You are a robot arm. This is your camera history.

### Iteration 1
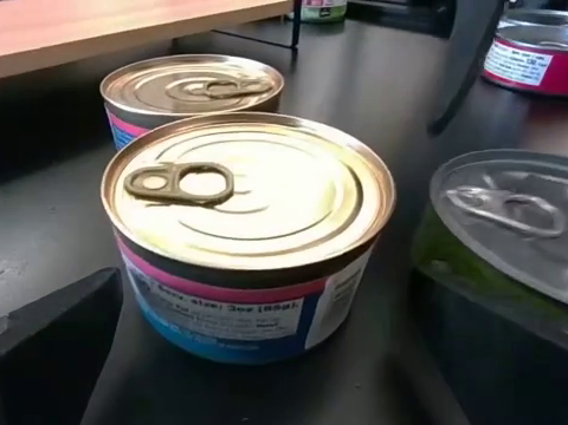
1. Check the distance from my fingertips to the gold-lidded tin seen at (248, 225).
Approx. 2.3 centimeters

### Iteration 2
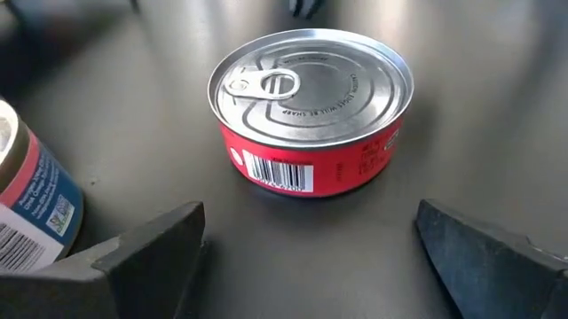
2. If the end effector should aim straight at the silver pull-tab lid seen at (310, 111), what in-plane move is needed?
Left 0.1 centimeters, up 3.6 centimeters

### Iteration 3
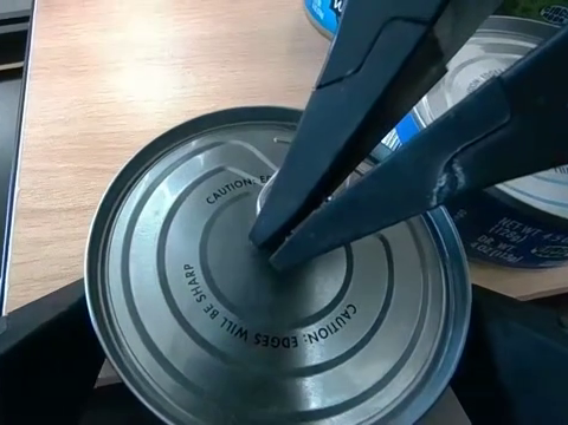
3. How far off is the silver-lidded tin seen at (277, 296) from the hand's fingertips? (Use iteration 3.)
Approx. 2.6 centimeters
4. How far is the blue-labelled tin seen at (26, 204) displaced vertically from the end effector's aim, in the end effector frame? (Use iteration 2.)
Up 1.2 centimeters
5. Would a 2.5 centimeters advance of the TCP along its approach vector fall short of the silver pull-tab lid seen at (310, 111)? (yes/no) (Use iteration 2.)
No
